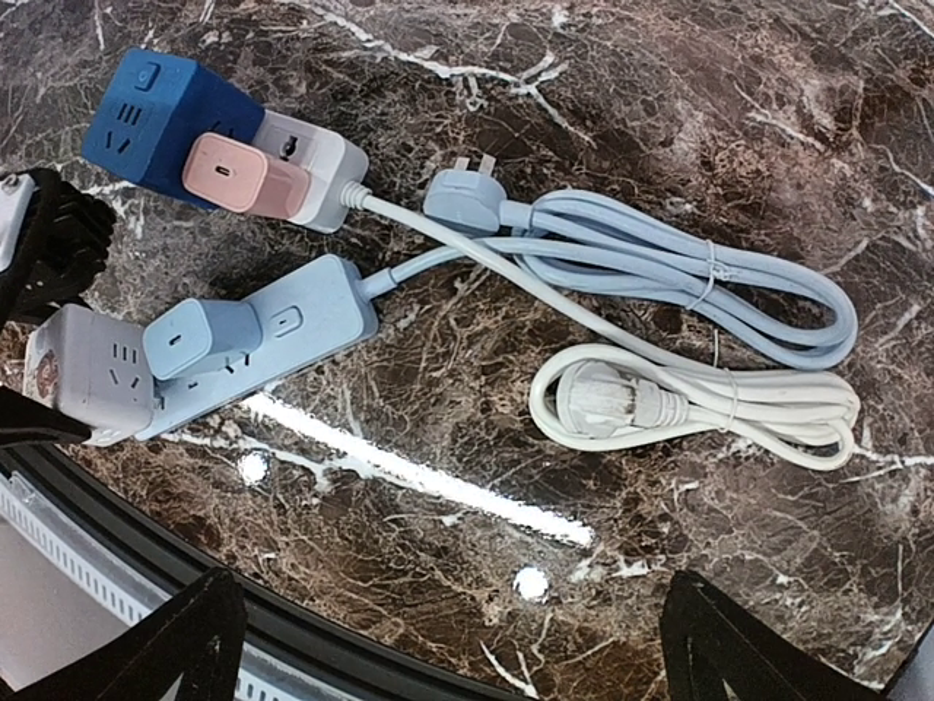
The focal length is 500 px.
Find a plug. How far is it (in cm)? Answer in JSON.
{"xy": [464, 197], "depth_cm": 20.9}
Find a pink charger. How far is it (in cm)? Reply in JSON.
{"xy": [231, 174], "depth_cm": 18.4}
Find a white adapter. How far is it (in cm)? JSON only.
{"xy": [89, 373], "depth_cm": 19.1}
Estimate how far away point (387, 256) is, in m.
0.252
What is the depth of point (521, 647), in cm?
25.8
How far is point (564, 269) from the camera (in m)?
0.218
